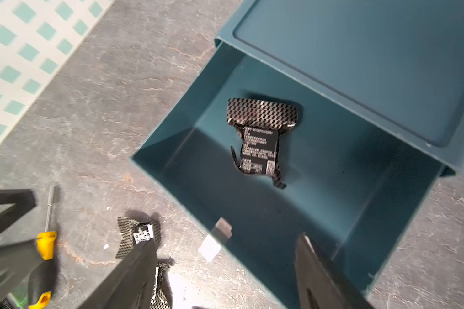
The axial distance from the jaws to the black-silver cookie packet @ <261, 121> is 5.2 in.
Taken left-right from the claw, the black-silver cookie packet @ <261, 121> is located 1.5 in right.
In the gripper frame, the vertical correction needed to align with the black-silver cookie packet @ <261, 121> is 0.3 in up.
